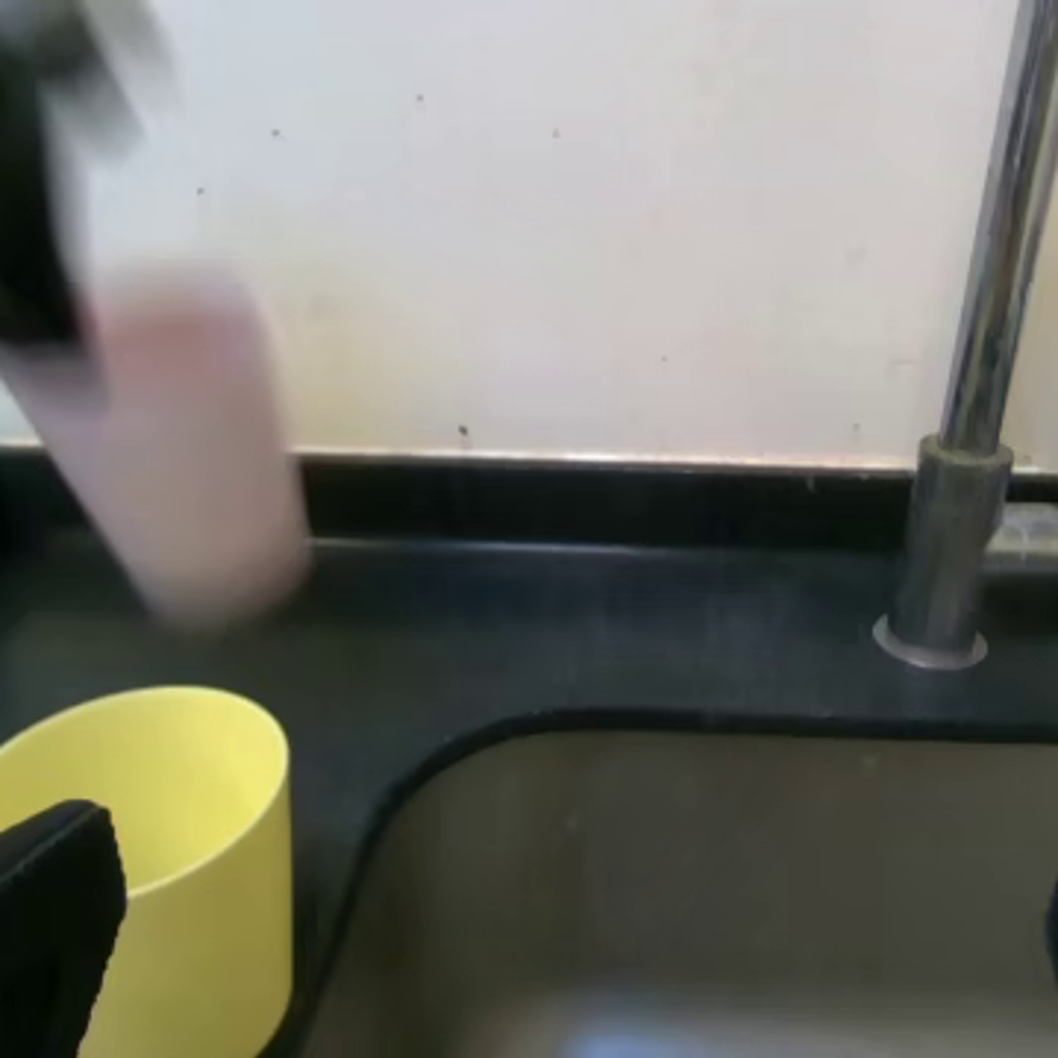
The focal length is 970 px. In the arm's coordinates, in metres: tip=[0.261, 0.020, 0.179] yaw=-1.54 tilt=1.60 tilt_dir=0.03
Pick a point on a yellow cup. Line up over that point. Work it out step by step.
Yellow cup: pixel (166, 750)
Spot straight below the gripper: below the picture
Error right in the picture ≈ -0.119 m
Error up in the picture ≈ 0.127 m
Picture right, in the arm's axes = (cos(yaw), sin(yaw)) = (cos(-1.54), sin(-1.54)) = (0.031, -1.000)
Picture up, in the arm's axes = (-sin(yaw), cos(yaw)) = (1.000, 0.031)
Move = error right × picture right + error up × picture up = -0.119 × (0.031, -1.000) + 0.127 × (1.000, 0.031) = (0.123, 0.123) m
New position = tip + move = (0.261, 0.020) + (0.123, 0.123) = (0.384, 0.143) m
Distance to move = √(0.123² + 0.123²) = 0.174 m
Lined up before moving (within 0.02 m)? 0.174 ≥ 0.02, so no
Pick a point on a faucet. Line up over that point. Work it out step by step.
Faucet: pixel (974, 533)
Spot straight below the gripper: below the picture
Error right in the picture ≈ 0.145 m
Error up in the picture ≈ 0.275 m
Picture right, in the arm's axes = (cos(yaw), sin(yaw)) = (cos(-1.54), sin(-1.54)) = (0.031, -1.000)
Picture up, in the arm's axes = (-sin(yaw), cos(yaw)) = (1.000, 0.031)
Move = error right × picture right + error up × picture up = 0.145 × (0.031, -1.000) + 0.275 × (1.000, 0.031) = (0.279, -0.136) m
New position = tip + move = (0.261, 0.020) + (0.279, -0.136) = (0.540, -0.116) m
Distance to move = √(0.279² + (-0.136)²) = 0.310 m
Lined up before moving (within 0.02 m)? 0.310 ≥ 0.02, so no
